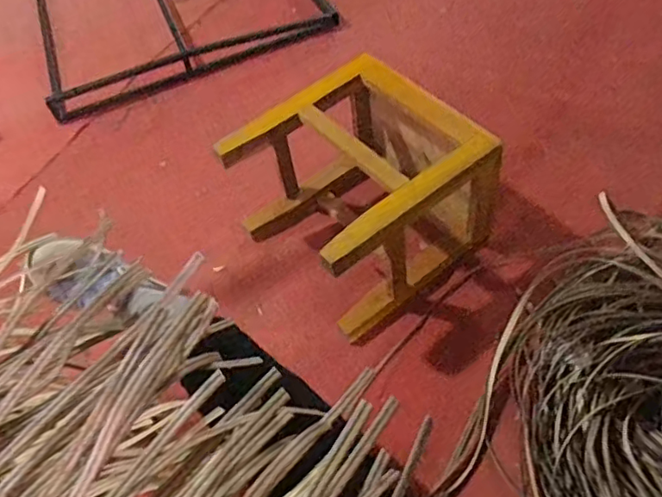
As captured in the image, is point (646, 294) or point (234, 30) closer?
point (646, 294)

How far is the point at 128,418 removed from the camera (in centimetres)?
35.1

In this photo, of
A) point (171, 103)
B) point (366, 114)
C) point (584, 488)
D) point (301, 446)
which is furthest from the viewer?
point (171, 103)

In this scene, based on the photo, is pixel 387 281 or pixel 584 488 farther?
pixel 387 281

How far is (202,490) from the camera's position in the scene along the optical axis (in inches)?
12.85

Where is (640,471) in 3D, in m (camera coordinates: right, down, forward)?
(0.329, 0.238, 0.628)

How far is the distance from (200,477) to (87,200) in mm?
869

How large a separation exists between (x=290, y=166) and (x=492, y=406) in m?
0.466

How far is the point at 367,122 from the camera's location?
0.971 m

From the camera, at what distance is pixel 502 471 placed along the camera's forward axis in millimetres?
686

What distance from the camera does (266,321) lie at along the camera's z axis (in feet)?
2.835

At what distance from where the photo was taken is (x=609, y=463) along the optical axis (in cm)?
63.7

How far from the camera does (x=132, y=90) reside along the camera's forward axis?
1.237 metres

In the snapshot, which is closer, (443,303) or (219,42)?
(443,303)

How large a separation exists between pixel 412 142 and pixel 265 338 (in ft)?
1.226

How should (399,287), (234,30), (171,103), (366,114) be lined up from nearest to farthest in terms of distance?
(399,287), (366,114), (171,103), (234,30)

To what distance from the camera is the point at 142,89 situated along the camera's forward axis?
1.236m

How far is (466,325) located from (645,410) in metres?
0.239

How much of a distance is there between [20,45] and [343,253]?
117.8cm

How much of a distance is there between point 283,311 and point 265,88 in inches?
20.62

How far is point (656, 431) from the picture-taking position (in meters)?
0.669

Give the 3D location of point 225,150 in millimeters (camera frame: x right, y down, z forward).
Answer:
(-144, -134, 807)

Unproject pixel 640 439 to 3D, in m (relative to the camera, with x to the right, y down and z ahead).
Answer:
(0.337, 0.208, 0.640)
